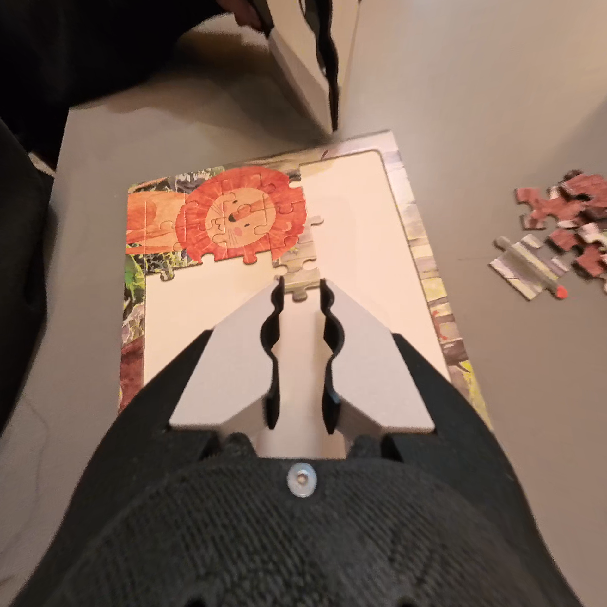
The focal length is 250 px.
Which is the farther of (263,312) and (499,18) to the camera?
(499,18)

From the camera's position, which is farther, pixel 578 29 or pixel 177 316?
pixel 578 29

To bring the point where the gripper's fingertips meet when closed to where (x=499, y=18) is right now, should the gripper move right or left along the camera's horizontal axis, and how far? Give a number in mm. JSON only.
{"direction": "right", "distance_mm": 169}

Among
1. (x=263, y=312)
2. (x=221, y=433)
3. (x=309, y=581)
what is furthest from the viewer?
(x=263, y=312)

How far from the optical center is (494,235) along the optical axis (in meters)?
0.168

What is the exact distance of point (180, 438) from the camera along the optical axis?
6.1 centimetres

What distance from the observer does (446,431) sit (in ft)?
0.204

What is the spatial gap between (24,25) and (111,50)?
6.1 cm

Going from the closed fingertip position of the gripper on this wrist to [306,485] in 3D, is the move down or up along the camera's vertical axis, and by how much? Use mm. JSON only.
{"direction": "down", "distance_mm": 52}

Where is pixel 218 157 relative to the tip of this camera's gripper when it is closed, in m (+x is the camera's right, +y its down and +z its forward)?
(-0.070, -0.106, 0.058)

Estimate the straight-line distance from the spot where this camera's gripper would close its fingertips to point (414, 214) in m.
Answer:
0.095

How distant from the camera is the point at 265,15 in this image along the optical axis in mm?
144

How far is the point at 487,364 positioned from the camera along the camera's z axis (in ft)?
0.482

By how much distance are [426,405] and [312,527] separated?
0.041 metres

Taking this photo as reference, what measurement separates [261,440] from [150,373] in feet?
0.279

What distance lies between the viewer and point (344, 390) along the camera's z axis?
7.2 centimetres

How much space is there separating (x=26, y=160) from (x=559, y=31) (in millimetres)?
444

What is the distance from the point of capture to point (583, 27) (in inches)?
8.17

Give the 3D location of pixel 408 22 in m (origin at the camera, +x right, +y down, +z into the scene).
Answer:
(0.095, -0.254, 0.230)

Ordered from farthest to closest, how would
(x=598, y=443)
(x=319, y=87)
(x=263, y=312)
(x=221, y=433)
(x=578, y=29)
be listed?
(x=578, y=29)
(x=319, y=87)
(x=598, y=443)
(x=263, y=312)
(x=221, y=433)

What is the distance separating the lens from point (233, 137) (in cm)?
21.5

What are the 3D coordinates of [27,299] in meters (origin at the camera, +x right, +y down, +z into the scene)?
(-0.200, -0.003, 0.185)

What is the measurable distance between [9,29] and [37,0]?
0.112ft

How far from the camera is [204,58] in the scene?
245 millimetres

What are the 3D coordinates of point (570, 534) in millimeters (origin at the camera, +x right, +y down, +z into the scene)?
(128, 111, 122)

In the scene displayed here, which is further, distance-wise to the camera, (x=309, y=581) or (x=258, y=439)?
(x=258, y=439)

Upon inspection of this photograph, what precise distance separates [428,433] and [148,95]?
338 mm
